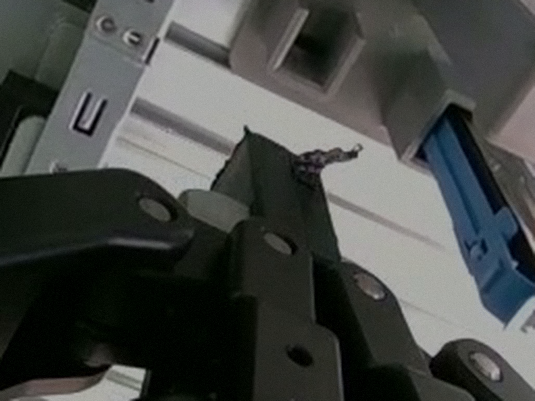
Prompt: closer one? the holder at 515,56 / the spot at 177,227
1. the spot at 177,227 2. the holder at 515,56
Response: 1.

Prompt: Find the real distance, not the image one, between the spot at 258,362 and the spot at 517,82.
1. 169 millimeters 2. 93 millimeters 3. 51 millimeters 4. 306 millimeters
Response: 1.

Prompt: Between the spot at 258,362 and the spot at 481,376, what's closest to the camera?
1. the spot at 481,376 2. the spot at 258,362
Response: 2.

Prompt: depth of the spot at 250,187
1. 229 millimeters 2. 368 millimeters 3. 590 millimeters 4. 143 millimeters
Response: 4.

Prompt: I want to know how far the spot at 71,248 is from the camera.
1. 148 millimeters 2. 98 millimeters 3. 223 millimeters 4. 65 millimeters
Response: 2.

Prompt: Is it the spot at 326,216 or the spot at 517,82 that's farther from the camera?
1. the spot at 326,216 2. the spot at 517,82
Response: 2.

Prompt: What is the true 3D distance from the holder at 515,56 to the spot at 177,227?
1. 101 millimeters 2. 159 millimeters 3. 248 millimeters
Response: 2.

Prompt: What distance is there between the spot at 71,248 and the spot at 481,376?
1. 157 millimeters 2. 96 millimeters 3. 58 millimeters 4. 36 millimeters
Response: 3.

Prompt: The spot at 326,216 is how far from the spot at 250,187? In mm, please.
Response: 14 millimeters

